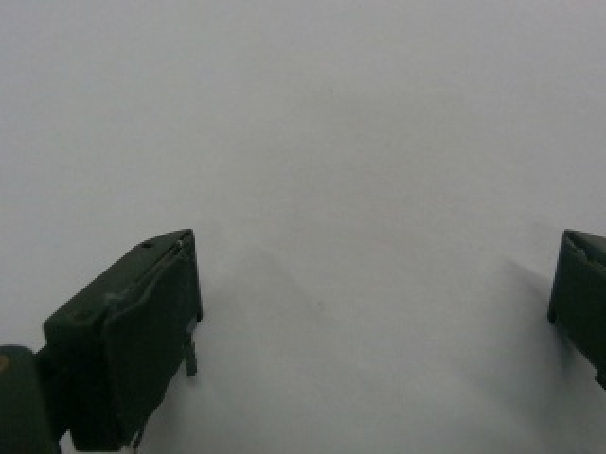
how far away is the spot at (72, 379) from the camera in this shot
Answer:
roughly 6.2 centimeters
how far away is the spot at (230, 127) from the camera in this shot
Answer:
roughly 13.1 centimeters
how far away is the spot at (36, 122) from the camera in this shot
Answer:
roughly 13.8 centimeters
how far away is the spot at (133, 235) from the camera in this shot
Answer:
roughly 11.6 centimeters
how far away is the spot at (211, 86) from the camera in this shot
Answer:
roughly 14.0 centimeters
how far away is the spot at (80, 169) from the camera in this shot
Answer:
roughly 12.8 centimeters
